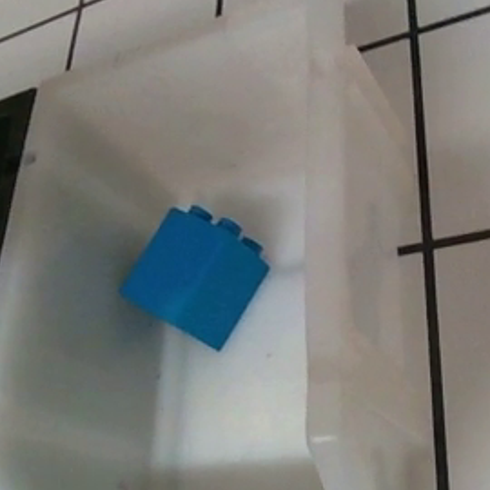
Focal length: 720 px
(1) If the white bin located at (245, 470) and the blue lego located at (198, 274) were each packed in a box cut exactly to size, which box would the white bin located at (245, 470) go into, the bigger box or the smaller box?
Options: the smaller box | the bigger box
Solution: the bigger box
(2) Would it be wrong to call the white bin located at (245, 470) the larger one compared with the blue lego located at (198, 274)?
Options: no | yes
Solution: no
